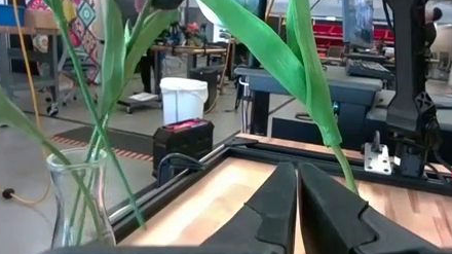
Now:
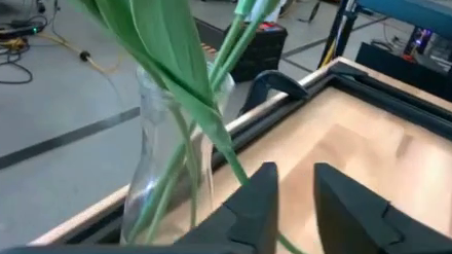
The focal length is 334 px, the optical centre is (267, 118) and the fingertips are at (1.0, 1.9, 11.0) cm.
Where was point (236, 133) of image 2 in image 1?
[143, 203]
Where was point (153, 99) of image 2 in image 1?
[58, 172]
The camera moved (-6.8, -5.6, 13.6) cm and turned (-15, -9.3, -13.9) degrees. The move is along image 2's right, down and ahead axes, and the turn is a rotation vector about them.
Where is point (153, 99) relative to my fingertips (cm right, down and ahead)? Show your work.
Match in image 1: (58, 172)
Lens distortion: small
Without the rotation = (58, 172) rotated by (15, 9.3, 13.9) degrees = (129, 42)
Shift in y = 42 − 99 = -57 px
Pixels from centre = 42 − 118 = -76 px
Depth = (focal length × move down − pixels from centre × move ahead) / shift = (334 × (-5.6) − (-76) × 13.6) / (-57) = (-1870.4 − (-1033.6)) / (-57) = -836.8 / (-57) = 14.7 cm
Right of the camera = (x − centre x) × depth / focal length = (153 − 267) × 14.7 / 334 = -5.0 cm
Down from the camera = (y − centre y) × depth / focal length = (99 − 118) × 14.7 / 334 = -0.8 cm
Offset = (right, down, depth) − fingertips = (-5.0, -0.8, 14.7) − (1.0, 1.9, 11.0) = (-6.0, -2.7, 3.7) cm
Between the fingers? no
